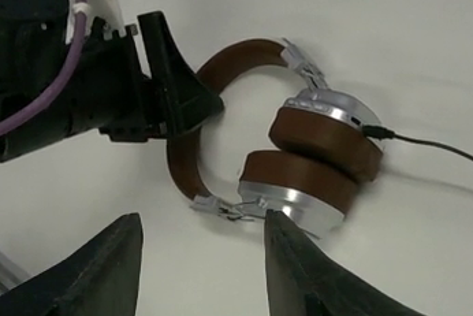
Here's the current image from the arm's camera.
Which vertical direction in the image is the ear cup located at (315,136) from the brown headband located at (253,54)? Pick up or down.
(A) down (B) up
A
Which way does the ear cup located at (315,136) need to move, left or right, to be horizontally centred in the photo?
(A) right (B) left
B
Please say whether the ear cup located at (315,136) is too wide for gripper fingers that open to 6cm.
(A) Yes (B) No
B
